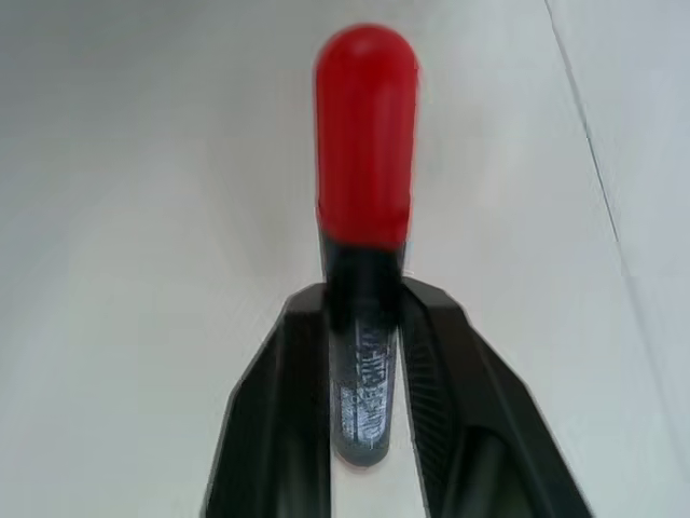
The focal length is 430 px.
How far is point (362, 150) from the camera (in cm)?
7.0
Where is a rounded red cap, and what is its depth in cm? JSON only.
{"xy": [368, 64], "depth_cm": 6.5}
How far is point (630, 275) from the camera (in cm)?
19.5
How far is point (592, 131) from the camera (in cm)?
18.6
